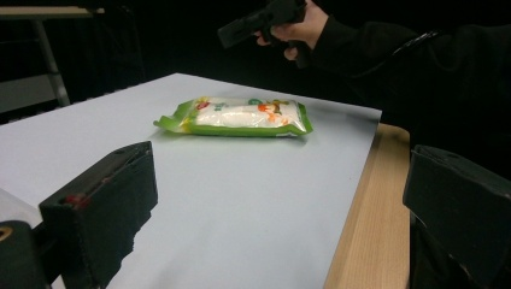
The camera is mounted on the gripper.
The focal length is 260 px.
The bag is at a depth of 37.5 centimetres.
The overall length of the bag works out to 20.6 centimetres.
